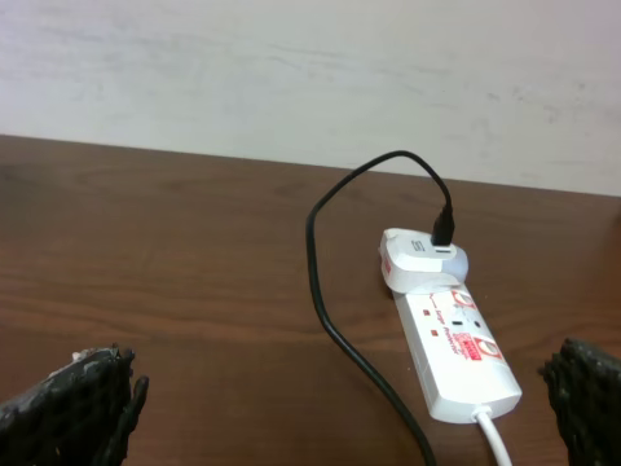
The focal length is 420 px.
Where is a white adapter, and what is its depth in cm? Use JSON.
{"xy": [463, 373], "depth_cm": 27.9}
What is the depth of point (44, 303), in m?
0.32
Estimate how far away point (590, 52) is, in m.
0.55
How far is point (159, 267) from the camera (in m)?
0.37
